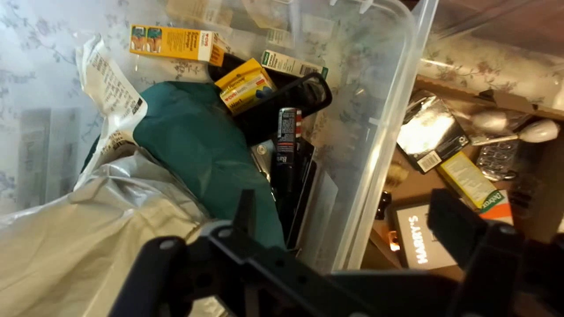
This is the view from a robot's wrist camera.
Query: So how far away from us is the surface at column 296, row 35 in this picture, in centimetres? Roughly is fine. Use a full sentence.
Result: The surface at column 296, row 35 is at a depth of 51 centimetres.
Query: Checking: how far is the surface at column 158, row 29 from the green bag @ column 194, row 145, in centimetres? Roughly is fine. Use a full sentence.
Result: The estimated distance from the green bag @ column 194, row 145 to the surface at column 158, row 29 is 27 centimetres.
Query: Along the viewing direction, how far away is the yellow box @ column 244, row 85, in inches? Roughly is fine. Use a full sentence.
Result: The camera is separated from the yellow box @ column 244, row 85 by 20 inches.
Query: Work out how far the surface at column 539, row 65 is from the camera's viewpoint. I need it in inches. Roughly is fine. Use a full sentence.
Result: In camera coordinates, the surface at column 539, row 65 has a depth of 21 inches.
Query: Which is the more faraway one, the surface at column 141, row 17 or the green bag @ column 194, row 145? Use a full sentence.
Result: Ranking the surface at column 141, row 17 and the green bag @ column 194, row 145 by depth, the farther comes out as the surface at column 141, row 17.
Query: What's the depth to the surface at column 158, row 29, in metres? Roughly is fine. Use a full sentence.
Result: Seen from the camera, the surface at column 158, row 29 lies at a depth of 0.48 metres.
